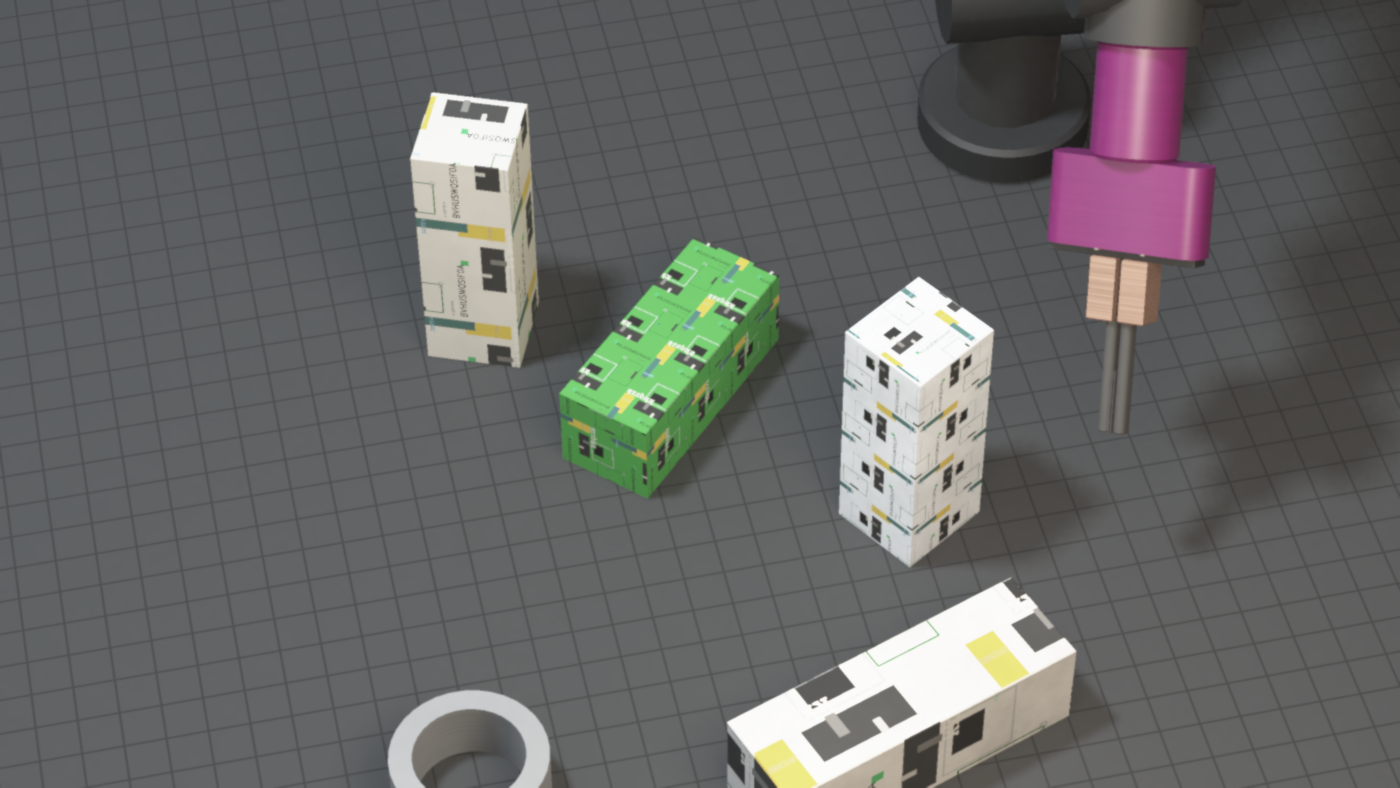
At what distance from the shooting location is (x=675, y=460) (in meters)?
2.664

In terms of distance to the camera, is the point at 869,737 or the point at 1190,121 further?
the point at 1190,121

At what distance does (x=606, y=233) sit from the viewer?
2.823 metres

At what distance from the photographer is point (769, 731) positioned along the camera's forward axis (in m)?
2.420

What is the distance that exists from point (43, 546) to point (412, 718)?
1.103 feet

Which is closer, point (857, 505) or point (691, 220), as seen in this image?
point (857, 505)

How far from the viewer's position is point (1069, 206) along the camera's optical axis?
249.1 cm

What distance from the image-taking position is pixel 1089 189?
2.482m

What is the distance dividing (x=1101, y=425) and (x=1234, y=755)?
240 mm

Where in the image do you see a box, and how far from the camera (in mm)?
(914, 420), 2489 mm

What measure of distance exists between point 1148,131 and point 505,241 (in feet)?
1.567

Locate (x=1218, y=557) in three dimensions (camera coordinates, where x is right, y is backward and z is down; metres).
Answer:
(0.366, -2.609, 0.116)

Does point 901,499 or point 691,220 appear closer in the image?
point 901,499

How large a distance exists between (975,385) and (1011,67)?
37.2 cm

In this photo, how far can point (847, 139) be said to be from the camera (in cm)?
288.9

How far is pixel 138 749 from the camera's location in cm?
250.3

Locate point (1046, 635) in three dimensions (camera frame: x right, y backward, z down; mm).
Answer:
(232, -2471, 162)

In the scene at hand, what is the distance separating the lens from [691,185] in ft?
9.371
